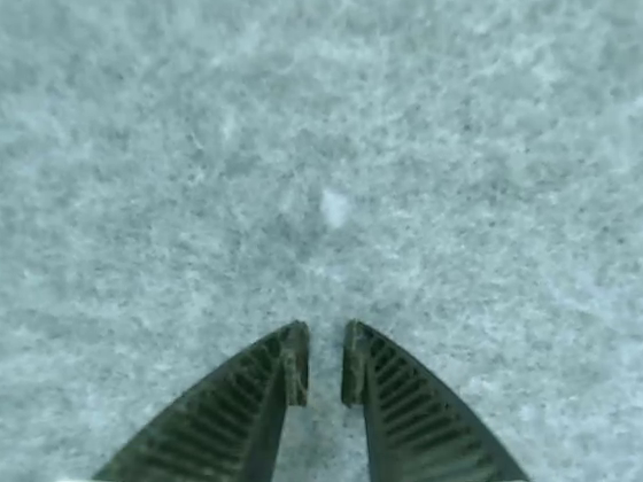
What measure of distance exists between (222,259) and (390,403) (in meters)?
0.049

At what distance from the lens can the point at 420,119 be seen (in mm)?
108

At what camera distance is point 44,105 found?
0.112 m

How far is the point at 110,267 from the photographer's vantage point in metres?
0.119

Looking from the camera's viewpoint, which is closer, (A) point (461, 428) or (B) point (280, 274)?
(A) point (461, 428)

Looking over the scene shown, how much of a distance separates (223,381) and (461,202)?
62 millimetres

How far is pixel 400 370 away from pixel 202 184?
0.057 m

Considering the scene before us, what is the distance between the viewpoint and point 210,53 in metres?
0.108

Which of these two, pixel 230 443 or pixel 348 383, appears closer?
pixel 230 443

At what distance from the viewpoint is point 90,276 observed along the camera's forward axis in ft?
0.394

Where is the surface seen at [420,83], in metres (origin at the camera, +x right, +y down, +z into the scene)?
(0.020, -0.033, 0.106)

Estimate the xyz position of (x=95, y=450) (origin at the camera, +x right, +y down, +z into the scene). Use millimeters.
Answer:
(-54, 51, 128)

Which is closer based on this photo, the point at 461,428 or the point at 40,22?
the point at 461,428

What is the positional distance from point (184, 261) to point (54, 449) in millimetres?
58

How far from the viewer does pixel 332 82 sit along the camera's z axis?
107 millimetres

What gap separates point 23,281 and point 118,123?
0.141ft

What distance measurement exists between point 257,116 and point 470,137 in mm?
45

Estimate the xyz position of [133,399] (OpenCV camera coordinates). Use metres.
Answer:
(-0.044, 0.038, 0.125)

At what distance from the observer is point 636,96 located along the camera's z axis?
0.103 metres

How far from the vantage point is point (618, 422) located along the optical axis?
0.118 metres

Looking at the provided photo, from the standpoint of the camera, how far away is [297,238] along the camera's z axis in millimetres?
115
